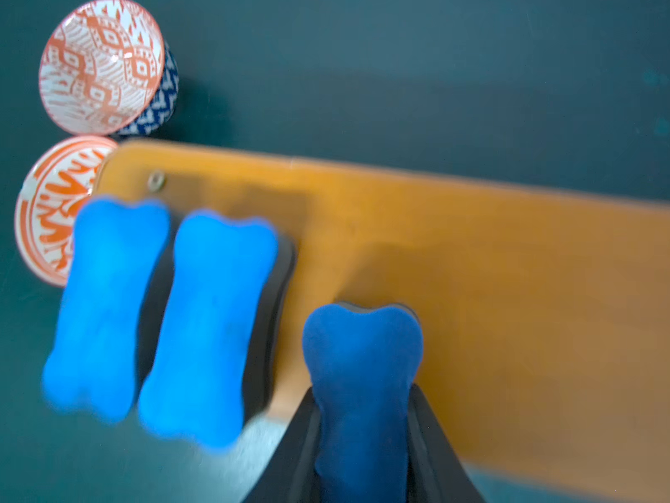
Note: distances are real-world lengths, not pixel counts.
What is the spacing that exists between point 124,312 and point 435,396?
4.55 inches

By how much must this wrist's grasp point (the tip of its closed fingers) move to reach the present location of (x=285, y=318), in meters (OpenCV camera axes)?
(-0.030, -0.024, 0.022)

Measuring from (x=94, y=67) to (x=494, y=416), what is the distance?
16.05 inches

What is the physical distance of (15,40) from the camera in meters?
0.348

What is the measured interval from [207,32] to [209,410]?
36.0 centimetres

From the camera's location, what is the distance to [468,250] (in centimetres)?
11.0

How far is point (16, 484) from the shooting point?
0.287 metres

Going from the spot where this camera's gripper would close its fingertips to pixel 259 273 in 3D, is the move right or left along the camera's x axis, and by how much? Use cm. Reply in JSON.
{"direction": "left", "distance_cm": 3.5}

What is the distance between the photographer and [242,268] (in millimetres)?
98

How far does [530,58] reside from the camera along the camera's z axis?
256mm

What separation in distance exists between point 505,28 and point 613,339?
0.291m

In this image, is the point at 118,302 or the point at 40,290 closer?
the point at 118,302

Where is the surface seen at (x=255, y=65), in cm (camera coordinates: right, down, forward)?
(-8.3, -18.2, 29.8)

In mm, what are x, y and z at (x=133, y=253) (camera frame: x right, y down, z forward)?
(-71, 1, 104)

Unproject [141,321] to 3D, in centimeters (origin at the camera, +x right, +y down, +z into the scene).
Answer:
(-6.7, 2.3, 10.2)

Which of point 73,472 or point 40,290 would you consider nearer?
point 73,472

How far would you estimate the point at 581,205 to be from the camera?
10.5 cm

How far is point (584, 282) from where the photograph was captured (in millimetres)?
102

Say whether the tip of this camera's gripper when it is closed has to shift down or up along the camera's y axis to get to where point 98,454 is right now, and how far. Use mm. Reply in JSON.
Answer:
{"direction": "down", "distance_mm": 127}

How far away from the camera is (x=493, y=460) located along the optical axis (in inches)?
3.93

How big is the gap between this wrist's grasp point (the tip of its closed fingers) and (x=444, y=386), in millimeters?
34

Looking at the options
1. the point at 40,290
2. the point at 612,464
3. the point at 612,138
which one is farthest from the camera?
the point at 40,290

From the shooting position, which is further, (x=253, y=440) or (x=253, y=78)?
(x=253, y=78)

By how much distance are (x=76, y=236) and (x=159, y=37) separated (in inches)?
8.64

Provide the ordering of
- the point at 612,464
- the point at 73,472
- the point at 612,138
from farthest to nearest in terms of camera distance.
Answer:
the point at 73,472
the point at 612,138
the point at 612,464

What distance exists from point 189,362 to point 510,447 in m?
0.116

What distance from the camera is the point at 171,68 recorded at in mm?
249
